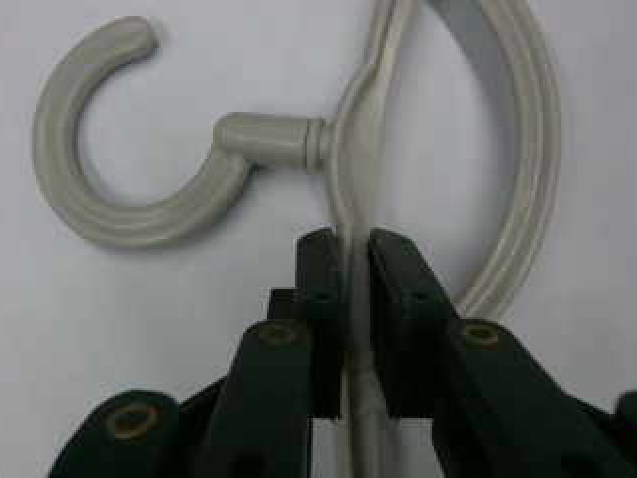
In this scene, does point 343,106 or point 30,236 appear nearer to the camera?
point 343,106

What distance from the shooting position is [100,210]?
0.375 ft

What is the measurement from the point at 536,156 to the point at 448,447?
0.199ft

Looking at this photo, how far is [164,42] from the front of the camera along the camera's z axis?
12.1 cm

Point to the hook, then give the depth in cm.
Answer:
(56, 136), 11.7 cm

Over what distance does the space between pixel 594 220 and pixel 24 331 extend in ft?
0.49

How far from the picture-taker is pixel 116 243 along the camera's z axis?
4.47 inches

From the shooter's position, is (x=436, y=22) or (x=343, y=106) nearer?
(x=343, y=106)

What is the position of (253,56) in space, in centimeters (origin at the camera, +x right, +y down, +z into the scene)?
(-1.8, -5.0, 11.8)

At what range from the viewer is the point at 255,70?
11.7 cm

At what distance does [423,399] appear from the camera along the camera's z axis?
72mm

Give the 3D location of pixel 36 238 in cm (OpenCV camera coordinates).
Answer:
(-7.8, 0.0, 11.8)

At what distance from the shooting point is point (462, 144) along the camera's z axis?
11.1 cm

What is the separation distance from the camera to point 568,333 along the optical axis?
105 millimetres

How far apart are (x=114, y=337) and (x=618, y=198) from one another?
5.24 inches

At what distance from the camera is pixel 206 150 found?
0.12m

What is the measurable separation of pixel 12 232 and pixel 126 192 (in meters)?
0.04
